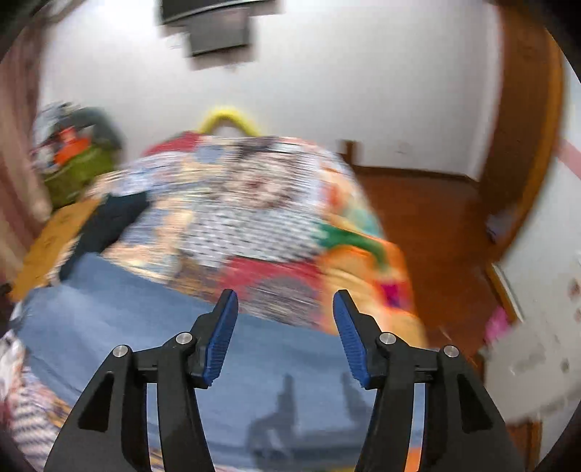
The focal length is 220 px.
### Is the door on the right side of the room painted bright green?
No, the door on the right is brown.

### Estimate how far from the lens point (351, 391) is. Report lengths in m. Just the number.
0.216

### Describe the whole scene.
A bed with a colourful patchwork cover stands in a white-walled room, with a large piece of blue clothing spread out on it. Two black gripper fingers reach in from the bottom of the view. The background is blurry, with a reddish-brown floor and an open brown door on the right.

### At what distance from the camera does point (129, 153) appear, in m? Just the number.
1.382

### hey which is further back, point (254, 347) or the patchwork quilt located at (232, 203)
patchwork quilt located at (232, 203)

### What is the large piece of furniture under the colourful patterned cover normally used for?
Sleeping or resting on

